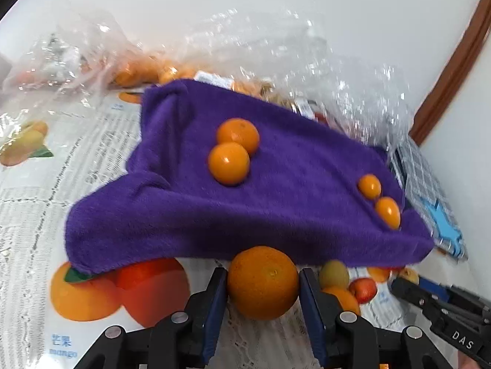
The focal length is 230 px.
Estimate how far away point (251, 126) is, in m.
0.209
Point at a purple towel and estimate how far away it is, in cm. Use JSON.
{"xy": [300, 204], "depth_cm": 21.2}
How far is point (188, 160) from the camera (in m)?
0.187
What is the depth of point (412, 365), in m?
0.048
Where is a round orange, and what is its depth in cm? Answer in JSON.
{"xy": [239, 130], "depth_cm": 20.0}
